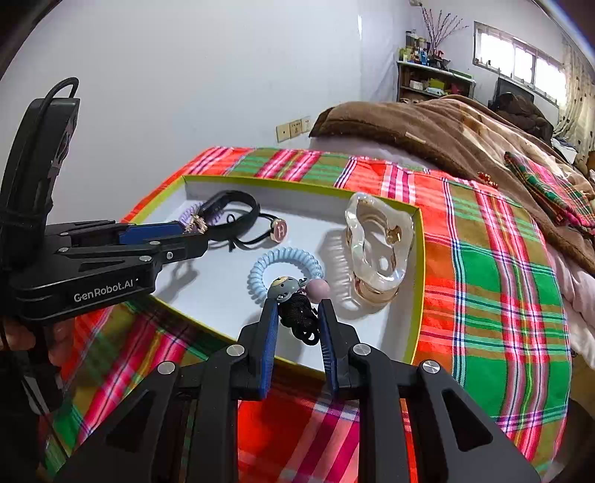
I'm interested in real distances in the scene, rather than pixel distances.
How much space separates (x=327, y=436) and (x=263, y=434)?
0.04 metres

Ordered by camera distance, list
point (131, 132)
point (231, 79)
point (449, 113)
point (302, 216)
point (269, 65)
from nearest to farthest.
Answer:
1. point (302, 216)
2. point (449, 113)
3. point (131, 132)
4. point (231, 79)
5. point (269, 65)

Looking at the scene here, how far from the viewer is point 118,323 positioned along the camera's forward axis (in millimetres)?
158

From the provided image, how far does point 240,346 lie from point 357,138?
0.41 meters

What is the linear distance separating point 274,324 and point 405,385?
0.207 feet

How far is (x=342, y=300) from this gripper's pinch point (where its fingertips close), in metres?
0.04

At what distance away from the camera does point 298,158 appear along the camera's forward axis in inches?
12.21

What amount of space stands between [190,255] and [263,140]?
1021 millimetres

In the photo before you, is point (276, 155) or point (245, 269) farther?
point (276, 155)

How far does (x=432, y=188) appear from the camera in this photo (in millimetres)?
248

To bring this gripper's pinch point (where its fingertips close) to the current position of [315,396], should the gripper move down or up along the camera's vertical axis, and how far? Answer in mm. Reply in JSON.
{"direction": "down", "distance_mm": 53}

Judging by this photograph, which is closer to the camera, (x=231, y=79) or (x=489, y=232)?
(x=489, y=232)

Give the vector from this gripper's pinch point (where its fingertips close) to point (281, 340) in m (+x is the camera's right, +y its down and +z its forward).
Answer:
(-0.011, 0.025, 0.015)

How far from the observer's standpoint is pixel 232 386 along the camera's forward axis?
2.46 inches

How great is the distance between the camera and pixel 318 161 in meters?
0.30

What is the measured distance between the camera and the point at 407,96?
5.431ft

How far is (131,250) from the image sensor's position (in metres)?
0.10

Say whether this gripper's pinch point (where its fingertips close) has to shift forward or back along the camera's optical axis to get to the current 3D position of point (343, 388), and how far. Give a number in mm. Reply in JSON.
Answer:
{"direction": "back", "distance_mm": 67}

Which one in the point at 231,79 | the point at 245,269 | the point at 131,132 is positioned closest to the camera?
the point at 245,269

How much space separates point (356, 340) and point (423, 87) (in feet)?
7.82

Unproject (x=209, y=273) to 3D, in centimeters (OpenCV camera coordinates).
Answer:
(-7.6, 2.1, 18.9)

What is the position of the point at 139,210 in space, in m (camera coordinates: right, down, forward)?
(-0.231, -0.058, 0.276)

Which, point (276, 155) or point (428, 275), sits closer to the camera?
point (428, 275)

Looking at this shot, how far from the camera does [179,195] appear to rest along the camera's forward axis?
265mm

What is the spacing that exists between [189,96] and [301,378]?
940 mm

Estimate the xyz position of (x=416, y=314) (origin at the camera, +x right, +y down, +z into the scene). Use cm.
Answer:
(7.2, 3.9, 12.0)

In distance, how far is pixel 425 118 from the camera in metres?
0.40
